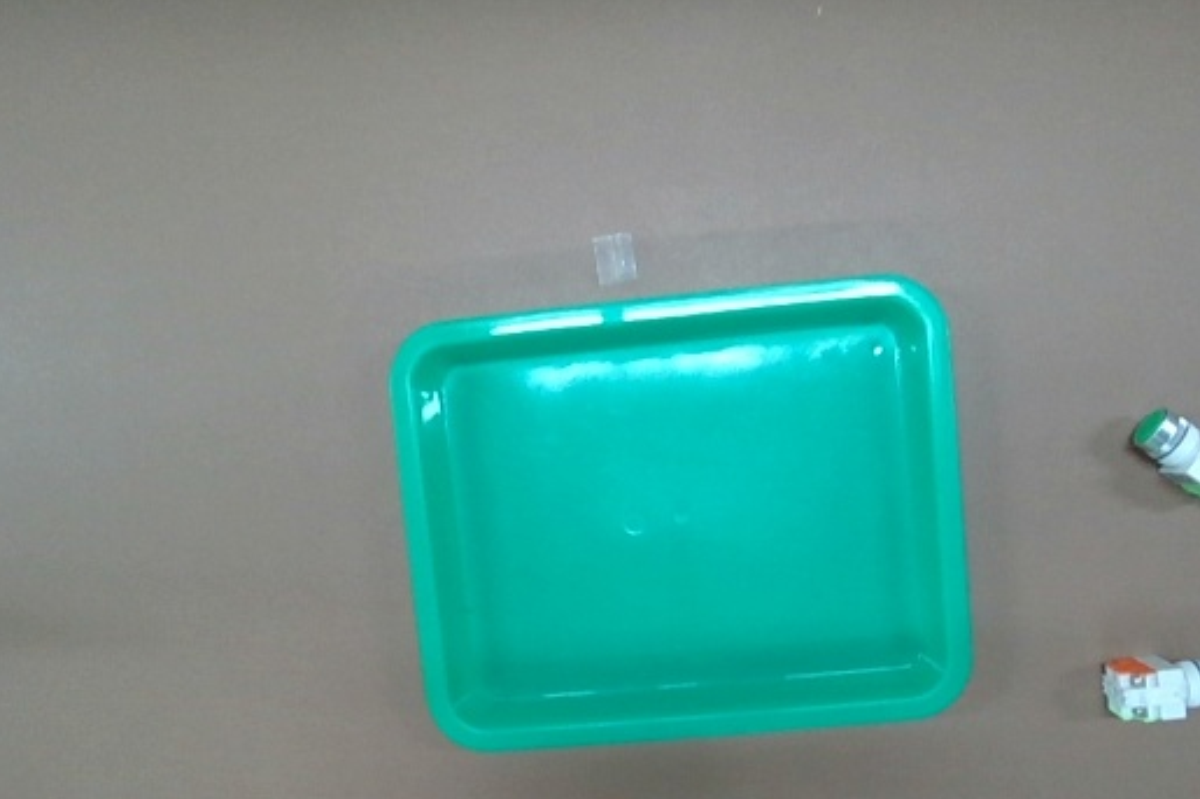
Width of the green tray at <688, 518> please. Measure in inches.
Best guess: 13.0 inches.
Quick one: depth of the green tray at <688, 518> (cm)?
It's 56.5 centimeters away.
